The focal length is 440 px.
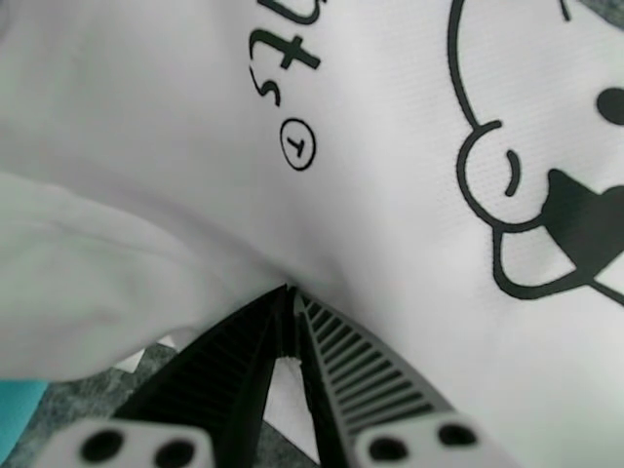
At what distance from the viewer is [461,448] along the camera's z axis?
8.2 cm

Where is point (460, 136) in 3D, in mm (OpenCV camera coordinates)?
(46, -27, 131)

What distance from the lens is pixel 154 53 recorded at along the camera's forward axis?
0.129m

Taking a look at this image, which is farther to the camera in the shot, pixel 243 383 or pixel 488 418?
pixel 488 418

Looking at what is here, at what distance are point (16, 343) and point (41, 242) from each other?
0.103ft

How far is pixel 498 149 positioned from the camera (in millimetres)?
131

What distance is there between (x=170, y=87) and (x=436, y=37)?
0.077m

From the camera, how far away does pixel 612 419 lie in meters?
0.142

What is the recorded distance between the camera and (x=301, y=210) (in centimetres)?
14.1

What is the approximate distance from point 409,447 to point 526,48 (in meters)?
0.107

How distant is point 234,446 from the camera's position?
3.73 inches

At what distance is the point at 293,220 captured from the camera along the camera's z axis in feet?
0.470

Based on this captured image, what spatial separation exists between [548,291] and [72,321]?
0.495ft

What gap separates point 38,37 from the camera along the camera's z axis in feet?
0.419

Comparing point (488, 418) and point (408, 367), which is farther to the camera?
point (488, 418)

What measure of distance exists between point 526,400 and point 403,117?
0.103 metres

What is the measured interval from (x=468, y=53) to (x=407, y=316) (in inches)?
3.20

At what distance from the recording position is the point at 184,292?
15.0cm

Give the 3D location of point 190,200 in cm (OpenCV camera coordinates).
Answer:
(-3.6, -0.9, 14.2)

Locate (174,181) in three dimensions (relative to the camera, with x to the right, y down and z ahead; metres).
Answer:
(-0.041, -0.015, 0.141)
